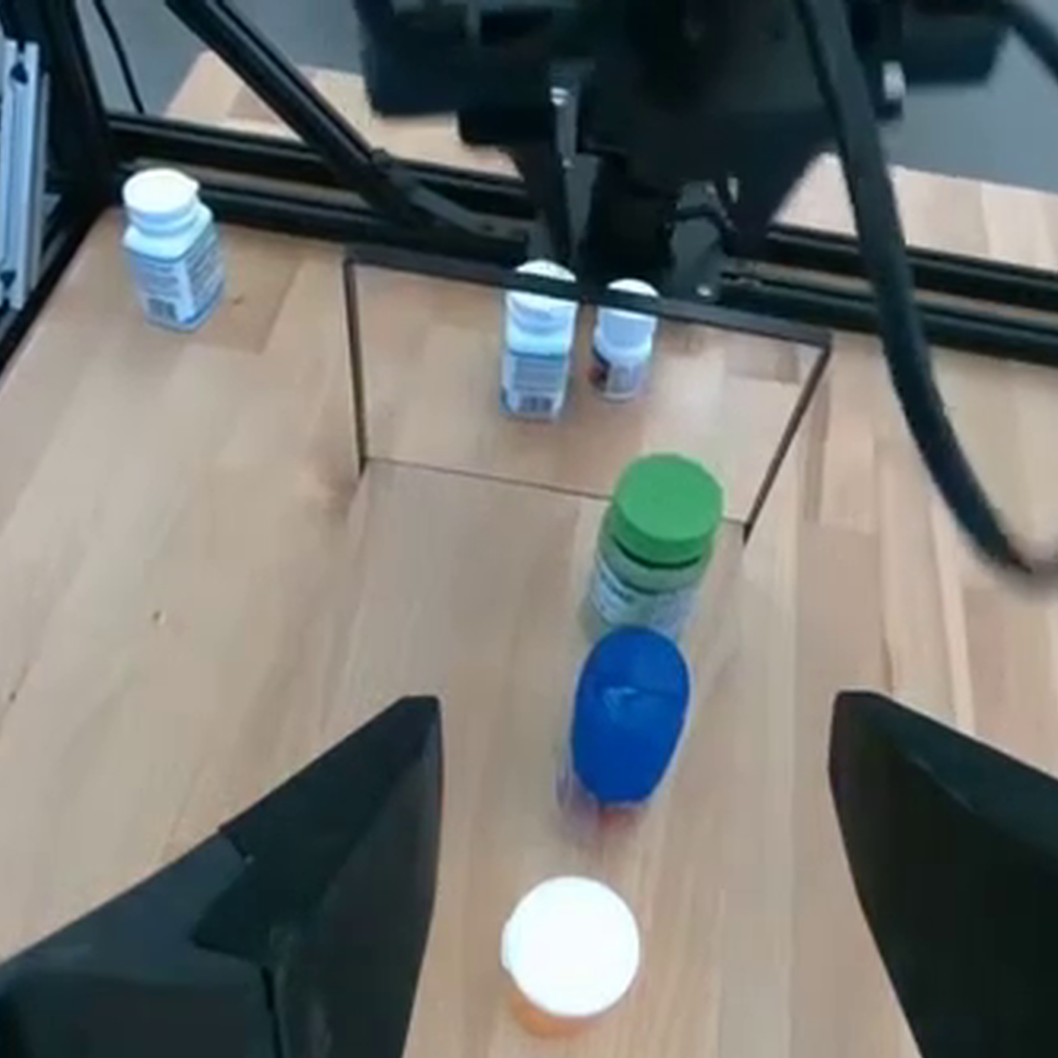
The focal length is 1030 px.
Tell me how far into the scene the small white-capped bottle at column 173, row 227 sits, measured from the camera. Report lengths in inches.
23.1 inches
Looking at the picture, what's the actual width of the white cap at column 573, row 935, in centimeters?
4.5 centimeters
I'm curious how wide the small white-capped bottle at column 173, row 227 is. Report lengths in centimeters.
5.2 centimeters
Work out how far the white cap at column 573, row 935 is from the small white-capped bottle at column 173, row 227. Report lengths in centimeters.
45.7 centimeters
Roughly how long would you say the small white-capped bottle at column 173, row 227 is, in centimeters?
9.4 centimeters
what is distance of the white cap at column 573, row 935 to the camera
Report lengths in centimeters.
34.7 centimeters
